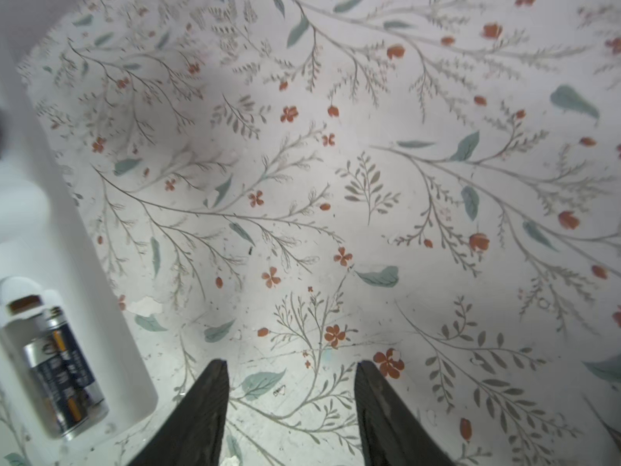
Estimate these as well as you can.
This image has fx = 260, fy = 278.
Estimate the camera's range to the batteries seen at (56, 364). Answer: about 10.4 centimeters
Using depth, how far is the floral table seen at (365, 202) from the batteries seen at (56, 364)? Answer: about 19.1 centimeters
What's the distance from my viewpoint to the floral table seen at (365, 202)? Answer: about 19.8 centimeters
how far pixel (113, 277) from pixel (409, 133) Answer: about 27.0 centimeters
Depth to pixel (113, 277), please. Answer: about 21.3 centimeters
